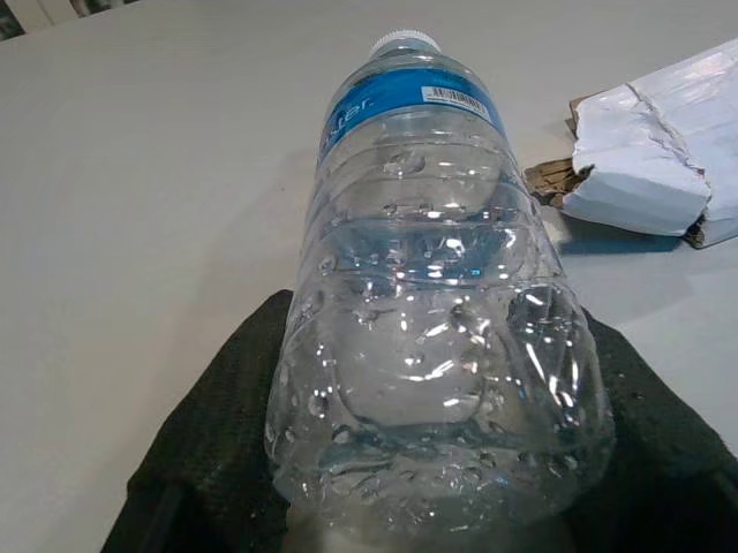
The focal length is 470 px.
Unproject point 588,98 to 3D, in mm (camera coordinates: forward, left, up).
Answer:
(172, -80, 65)

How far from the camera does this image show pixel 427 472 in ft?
0.204

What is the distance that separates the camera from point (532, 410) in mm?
61

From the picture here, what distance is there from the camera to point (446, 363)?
0.211 ft

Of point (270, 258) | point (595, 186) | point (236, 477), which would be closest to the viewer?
point (236, 477)

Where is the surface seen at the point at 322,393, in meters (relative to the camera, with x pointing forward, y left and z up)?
(0.064, 0.007, -0.016)

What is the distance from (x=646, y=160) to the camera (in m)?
0.141

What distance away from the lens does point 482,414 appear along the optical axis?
0.061m

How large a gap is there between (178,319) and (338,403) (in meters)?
0.113

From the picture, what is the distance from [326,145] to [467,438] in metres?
0.087

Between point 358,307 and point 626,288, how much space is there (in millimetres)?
101

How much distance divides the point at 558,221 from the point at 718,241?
0.154 ft

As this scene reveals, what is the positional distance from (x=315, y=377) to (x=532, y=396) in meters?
0.029

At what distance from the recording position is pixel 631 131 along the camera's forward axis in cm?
15.4

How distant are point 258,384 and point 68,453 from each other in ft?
0.303

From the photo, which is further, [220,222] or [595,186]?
[220,222]

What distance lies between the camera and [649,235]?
0.150 metres

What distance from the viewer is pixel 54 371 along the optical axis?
150 mm

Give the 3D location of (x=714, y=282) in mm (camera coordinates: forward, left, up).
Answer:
(133, -98, -2)

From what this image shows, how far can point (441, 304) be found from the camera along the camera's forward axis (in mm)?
70

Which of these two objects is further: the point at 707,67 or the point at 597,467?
the point at 707,67

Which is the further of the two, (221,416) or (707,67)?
(707,67)

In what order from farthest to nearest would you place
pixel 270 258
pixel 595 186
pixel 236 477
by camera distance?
pixel 270 258 → pixel 595 186 → pixel 236 477
